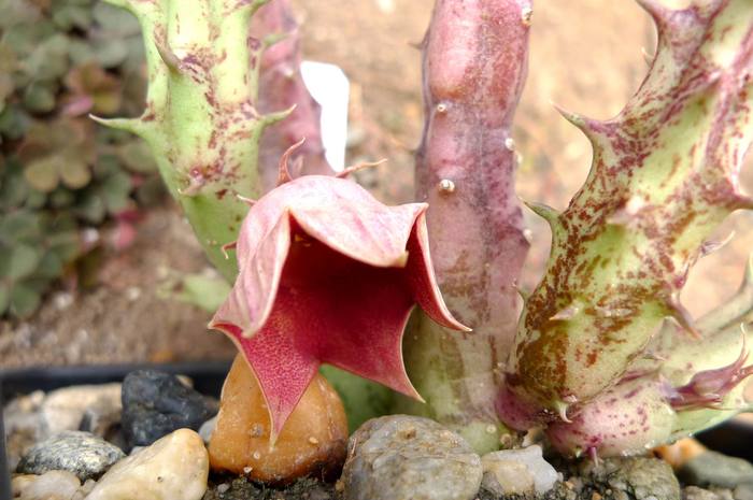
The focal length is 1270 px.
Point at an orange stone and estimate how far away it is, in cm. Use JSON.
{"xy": [295, 439], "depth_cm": 15.5}
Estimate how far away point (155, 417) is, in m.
0.168
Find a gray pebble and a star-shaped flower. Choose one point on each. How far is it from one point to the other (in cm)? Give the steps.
Gray pebble: pixel (71, 455), depth ≈ 16.1 cm
Star-shaped flower: pixel (328, 287), depth ≈ 15.0 cm
Difference in the image plane ≈ 3.9 cm
Depth difference = 16.1 - 15.0 = 1.1 cm
Distance = √(difference in the image plane² + depth difference²) = √(3.9² + 1.1²) = 4.1 cm
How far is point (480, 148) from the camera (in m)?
0.158
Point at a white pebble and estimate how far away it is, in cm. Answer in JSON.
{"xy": [520, 469], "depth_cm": 15.6}
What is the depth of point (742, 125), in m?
0.135
